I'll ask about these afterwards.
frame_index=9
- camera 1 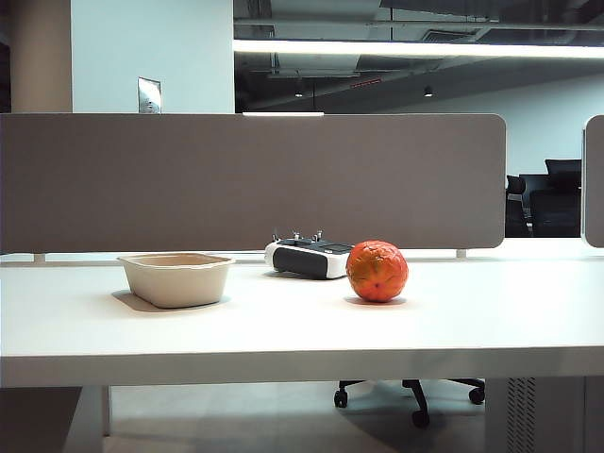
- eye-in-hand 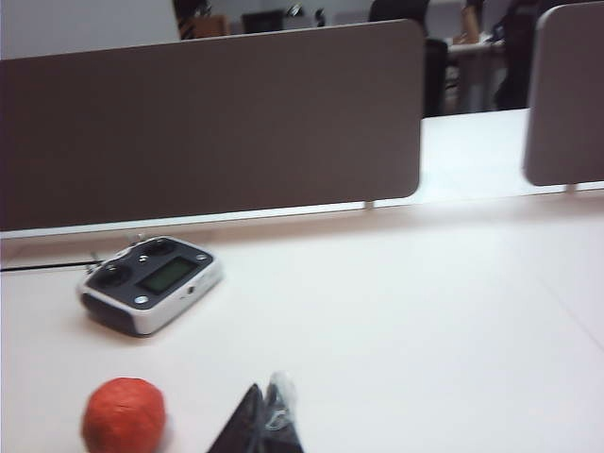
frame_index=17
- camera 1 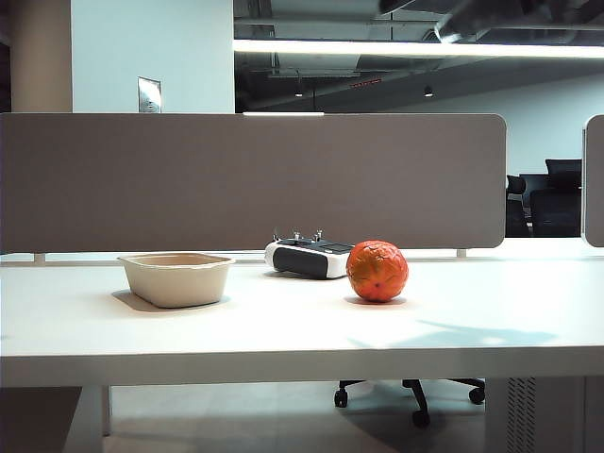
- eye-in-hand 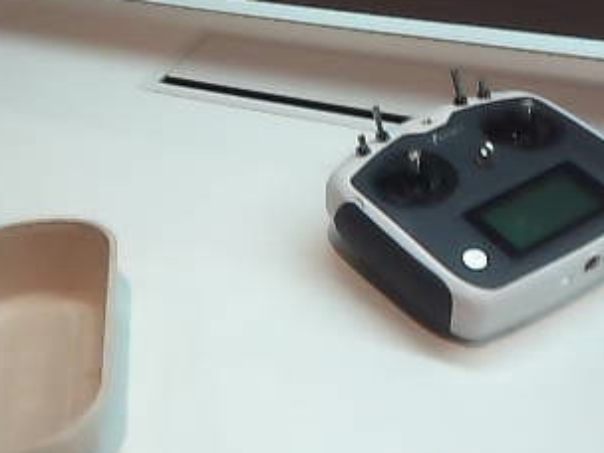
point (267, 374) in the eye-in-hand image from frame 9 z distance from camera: 19.5 inches.
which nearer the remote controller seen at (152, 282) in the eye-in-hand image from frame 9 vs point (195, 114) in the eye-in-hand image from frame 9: The remote controller seen at (152, 282) in the eye-in-hand image from frame 9.
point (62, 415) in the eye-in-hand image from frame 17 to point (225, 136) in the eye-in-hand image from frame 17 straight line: 11.6 inches.
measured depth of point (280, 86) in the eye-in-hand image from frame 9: 29.4 inches.
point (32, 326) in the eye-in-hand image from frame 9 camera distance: 24.4 inches.
